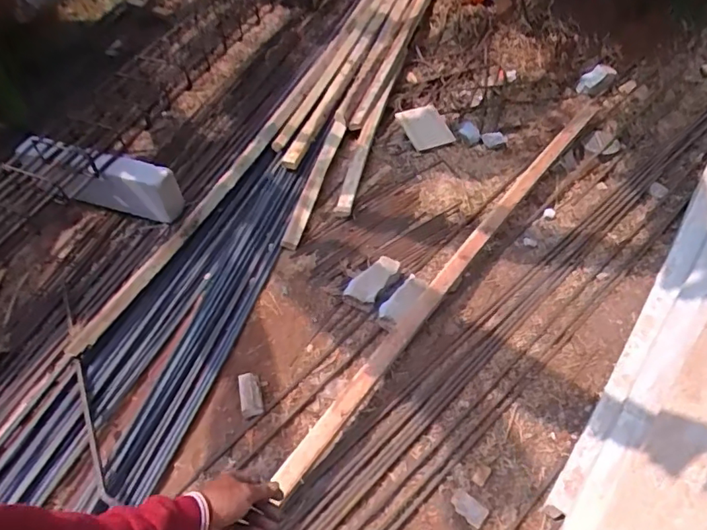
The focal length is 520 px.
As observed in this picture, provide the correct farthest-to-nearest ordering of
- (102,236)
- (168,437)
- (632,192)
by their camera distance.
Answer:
(632,192) → (102,236) → (168,437)

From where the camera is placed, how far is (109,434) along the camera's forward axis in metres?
1.408

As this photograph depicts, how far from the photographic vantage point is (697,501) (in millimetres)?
1049

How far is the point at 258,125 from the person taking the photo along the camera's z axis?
2.013 meters

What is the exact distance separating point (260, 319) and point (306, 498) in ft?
1.937

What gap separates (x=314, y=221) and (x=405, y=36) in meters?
1.049

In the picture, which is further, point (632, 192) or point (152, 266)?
point (632, 192)

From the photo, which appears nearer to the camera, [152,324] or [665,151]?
[152,324]

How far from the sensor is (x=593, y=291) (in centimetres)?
177.0

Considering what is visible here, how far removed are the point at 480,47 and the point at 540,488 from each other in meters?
1.837

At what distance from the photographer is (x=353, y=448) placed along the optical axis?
4.757 feet

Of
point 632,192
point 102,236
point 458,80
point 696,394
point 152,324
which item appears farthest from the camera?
point 458,80

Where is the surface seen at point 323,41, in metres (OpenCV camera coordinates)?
(-0.133, -0.989, 2.297)

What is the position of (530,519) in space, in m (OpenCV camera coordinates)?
(0.461, 0.660, 1.349)

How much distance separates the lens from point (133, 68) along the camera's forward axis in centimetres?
194.3

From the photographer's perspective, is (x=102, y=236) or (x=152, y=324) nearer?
(x=152, y=324)

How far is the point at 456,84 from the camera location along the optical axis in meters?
2.332

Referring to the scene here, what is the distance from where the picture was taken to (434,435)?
1.487 meters

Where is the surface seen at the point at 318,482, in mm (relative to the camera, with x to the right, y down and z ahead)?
(-92, 575, 1375)

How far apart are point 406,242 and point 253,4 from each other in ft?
3.827

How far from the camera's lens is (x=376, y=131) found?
7.135 feet

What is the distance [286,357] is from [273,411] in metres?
0.185

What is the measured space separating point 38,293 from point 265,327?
722 mm
